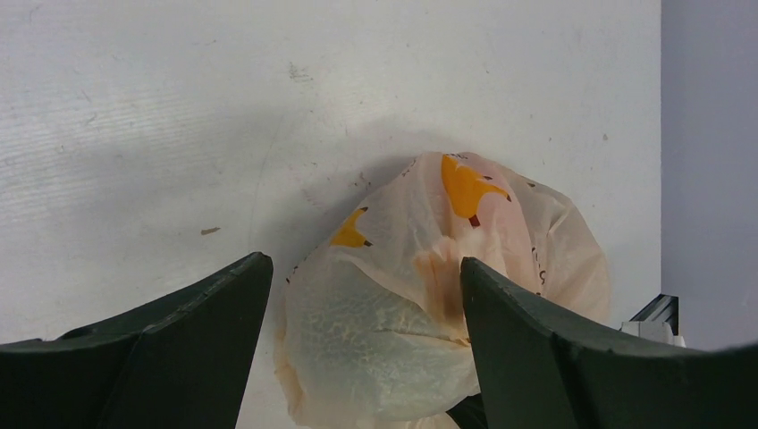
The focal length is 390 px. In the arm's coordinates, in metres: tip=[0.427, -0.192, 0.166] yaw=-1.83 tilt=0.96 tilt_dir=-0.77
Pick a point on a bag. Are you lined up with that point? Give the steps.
Bag: pixel (374, 357)
Where the gripper would land, going straight down: (248, 225)
Offset right in the image ≈ 0.031 m
Offset up in the image ≈ -0.060 m
Image right, in the arm's axes = (cos(yaw), sin(yaw)) = (cos(-1.83), sin(-1.83)) = (-0.256, -0.967)
Image up, in the arm's axes = (-sin(yaw), cos(yaw)) = (0.967, -0.256)
Move = offset right · image right + offset up · image up = 0.031 · (-0.256, -0.967) + (-0.060) · (0.967, -0.256) = (-0.066, -0.015) m
Goal = tip + move = (0.427, -0.192) + (-0.066, -0.015) = (0.361, -0.207) m
Distance to move = √((-0.066)² + (-0.015)²) = 0.068 m
Lined up (within 0.02 m)? 0.068 ≥ 0.02, so no
